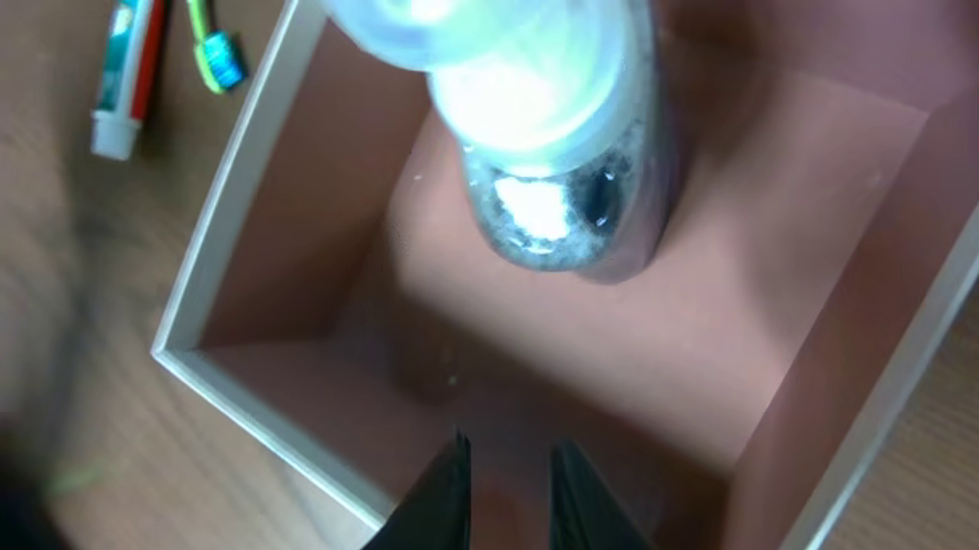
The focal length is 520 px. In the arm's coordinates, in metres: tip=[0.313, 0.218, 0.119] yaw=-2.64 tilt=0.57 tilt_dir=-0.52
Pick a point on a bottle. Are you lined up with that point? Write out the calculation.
Bottle: pixel (544, 163)
Where the gripper would land: (609, 386)
Offset right in the image ≈ 0.003 m
Offset up in the image ≈ 0.061 m
Image right, in the arm's axes = (cos(yaw), sin(yaw)) = (cos(-2.64), sin(-2.64)) = (-0.877, -0.481)
Image up, in the arm's axes = (-sin(yaw), cos(yaw)) = (0.481, -0.877)
Move = offset right × image right + offset up × image up = 0.003 × (-0.877, -0.481) + 0.061 × (0.481, -0.877) = (0.027, -0.055) m
Goal = tip + move = (0.313, 0.218) + (0.027, -0.055) = (0.340, 0.163) m
Length of the move = √(0.027² + (-0.055)²) = 0.061 m
Lined up (within 0.02 m)? 0.061 ≥ 0.02, so no
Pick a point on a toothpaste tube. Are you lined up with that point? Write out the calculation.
Toothpaste tube: pixel (116, 106)
Where the gripper would land: (609, 386)
Offset right in the image ≈ -0.268 m
Offset up in the image ≈ 0.143 m
Image right, in the arm's axes = (cos(yaw), sin(yaw)) = (cos(-2.64), sin(-2.64)) = (-0.877, -0.481)
Image up, in the arm's axes = (-sin(yaw), cos(yaw)) = (0.481, -0.877)
Move = offset right × image right + offset up × image up = -0.268 × (-0.877, -0.481) + 0.143 × (0.481, -0.877) = (0.304, 0.003) m
Goal = tip + move = (0.313, 0.218) + (0.304, 0.003) = (0.617, 0.221) m
Length of the move = √(0.304² + 0.003²) = 0.304 m
Lined up (within 0.02 m)? 0.304 ≥ 0.02, so no
